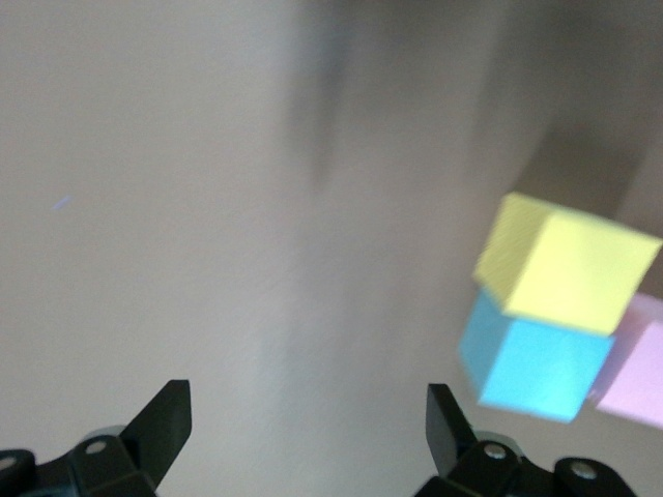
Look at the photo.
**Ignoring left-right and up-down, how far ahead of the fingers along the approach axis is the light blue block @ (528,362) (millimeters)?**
approx. 65 mm

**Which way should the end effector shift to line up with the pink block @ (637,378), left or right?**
right

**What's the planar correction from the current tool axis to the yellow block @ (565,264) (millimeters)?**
134 mm to the right, then 51 mm up

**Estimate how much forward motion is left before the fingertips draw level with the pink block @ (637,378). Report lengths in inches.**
approx. 2.6 in

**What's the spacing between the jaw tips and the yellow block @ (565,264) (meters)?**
approx. 0.154 m

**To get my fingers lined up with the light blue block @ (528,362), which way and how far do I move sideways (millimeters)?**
122 mm to the right

